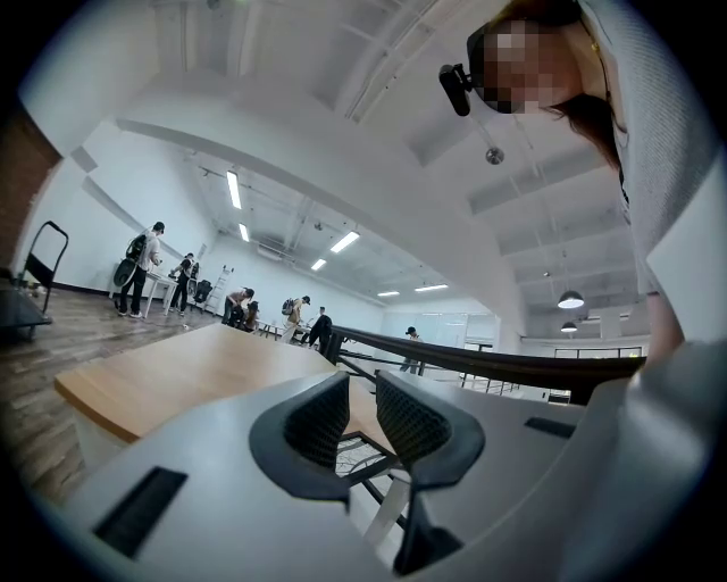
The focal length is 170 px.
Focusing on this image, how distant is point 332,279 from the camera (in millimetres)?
6282

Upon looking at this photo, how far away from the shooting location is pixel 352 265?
21.443 ft

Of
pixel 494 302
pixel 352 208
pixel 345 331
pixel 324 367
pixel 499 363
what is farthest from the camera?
pixel 494 302

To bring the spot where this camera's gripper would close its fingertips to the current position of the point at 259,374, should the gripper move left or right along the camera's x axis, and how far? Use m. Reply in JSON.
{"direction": "left", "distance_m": 0.403}

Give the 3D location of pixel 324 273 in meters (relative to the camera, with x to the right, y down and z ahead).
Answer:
(-1.443, -0.607, 6.186)

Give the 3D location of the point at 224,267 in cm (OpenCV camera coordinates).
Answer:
(-503.8, -80.5, 519.9)

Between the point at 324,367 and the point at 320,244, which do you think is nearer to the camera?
the point at 324,367

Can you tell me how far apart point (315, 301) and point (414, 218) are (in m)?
5.153

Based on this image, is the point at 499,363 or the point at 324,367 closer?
the point at 499,363

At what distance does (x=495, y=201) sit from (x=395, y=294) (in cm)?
450.0

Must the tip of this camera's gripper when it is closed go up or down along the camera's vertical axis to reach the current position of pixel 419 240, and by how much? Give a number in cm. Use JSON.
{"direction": "up", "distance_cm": 71.5}

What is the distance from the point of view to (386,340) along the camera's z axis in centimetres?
92.9

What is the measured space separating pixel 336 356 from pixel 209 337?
897 millimetres

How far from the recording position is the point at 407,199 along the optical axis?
2.103 metres

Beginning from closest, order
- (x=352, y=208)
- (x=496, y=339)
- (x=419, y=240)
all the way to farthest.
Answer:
(x=352, y=208), (x=419, y=240), (x=496, y=339)

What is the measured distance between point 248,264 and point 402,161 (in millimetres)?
5943

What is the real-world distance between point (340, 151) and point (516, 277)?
595.0 cm

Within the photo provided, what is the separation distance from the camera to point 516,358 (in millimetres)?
392

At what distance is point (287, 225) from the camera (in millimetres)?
4893

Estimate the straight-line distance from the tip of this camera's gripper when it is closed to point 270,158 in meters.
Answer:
2.001

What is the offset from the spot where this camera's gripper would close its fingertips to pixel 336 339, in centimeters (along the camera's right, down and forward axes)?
(-23.6, 36.7, 130.5)

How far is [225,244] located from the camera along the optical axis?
17.102 feet

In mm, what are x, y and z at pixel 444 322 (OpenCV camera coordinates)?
(2812, 1125, 5584)

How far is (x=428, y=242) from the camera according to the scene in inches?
89.60

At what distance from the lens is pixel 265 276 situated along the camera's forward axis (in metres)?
5.751

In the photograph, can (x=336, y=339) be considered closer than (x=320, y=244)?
Yes

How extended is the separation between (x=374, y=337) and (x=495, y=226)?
4018 millimetres
